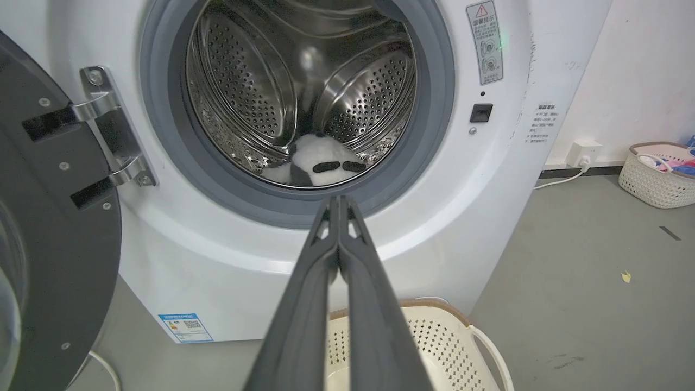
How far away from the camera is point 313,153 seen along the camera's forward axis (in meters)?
0.519

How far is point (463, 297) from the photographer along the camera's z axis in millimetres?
489

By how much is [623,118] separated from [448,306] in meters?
1.058

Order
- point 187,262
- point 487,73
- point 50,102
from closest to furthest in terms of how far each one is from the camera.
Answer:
point 50,102 < point 487,73 < point 187,262

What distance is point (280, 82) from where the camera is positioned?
642 mm

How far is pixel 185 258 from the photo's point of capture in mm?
385

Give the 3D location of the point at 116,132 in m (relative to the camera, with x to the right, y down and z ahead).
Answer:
(-0.246, -0.062, 0.286)

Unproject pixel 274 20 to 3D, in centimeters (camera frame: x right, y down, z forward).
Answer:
(-14.1, -36.0, 55.8)

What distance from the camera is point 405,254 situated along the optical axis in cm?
40.4

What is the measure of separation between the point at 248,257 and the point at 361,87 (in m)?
0.487

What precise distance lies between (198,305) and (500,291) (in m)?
0.668

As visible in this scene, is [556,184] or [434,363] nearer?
[434,363]

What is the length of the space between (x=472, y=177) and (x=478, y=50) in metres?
0.156

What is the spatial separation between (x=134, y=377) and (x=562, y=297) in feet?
3.153

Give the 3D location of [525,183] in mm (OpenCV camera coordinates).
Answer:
(245, -7, 341)

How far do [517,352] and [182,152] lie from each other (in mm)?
703

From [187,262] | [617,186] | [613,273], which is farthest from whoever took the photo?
[617,186]

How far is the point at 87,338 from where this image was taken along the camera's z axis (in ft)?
0.937

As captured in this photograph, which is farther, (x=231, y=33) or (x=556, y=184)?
(x=556, y=184)

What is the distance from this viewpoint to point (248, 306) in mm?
462

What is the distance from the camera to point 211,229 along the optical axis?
380 millimetres

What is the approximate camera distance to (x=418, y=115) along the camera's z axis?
0.323 m

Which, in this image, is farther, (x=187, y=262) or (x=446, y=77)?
(x=187, y=262)
